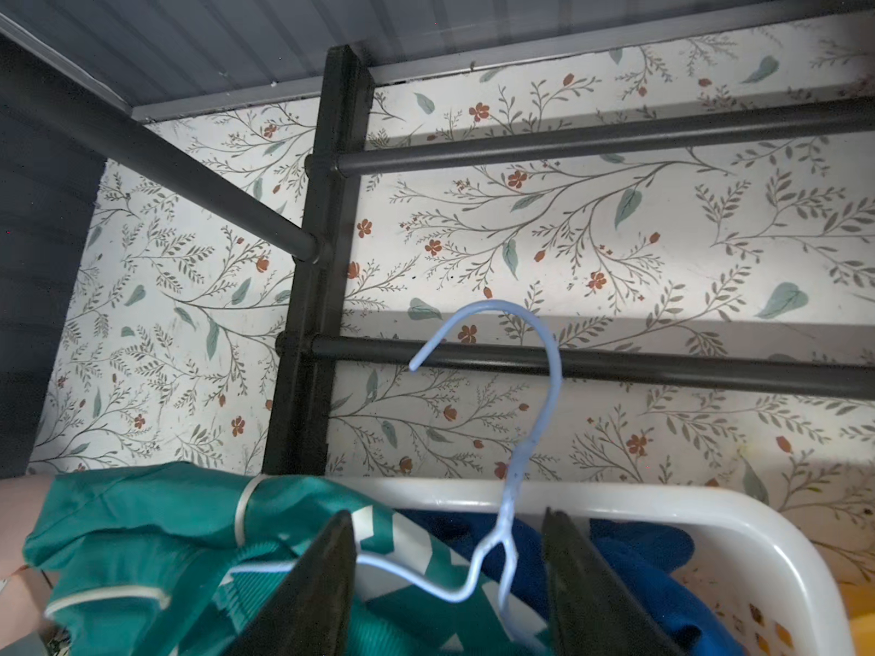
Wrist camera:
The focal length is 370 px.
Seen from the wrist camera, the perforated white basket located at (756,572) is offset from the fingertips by 12.7 cm right.
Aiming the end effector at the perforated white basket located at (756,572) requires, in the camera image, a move down.
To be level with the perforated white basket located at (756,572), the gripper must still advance 3.3 cm.
